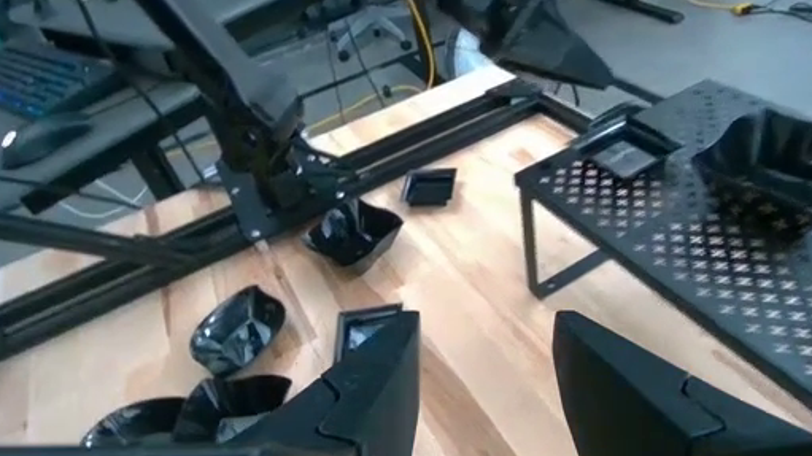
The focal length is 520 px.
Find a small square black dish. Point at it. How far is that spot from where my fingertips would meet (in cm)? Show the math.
Where the fingertips would meet: pixel (495, 328), depth ≈ 10.9 cm
Small square black dish: pixel (426, 183), depth ≈ 63.2 cm
Forward = object depth − fingertip depth = 63.2 − 10.9 = 52.3 cm
Right of the fingertips ≈ -3.3 cm
Down from the fingertips ≈ -8.9 cm
Straight-line distance = √(forward² + right² + down²) = √(52.3² + (-3.3)² + (-8.9)²) = 53.2 cm
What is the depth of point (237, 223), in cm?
62.1
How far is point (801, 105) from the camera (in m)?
2.03
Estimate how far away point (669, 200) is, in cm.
35.6
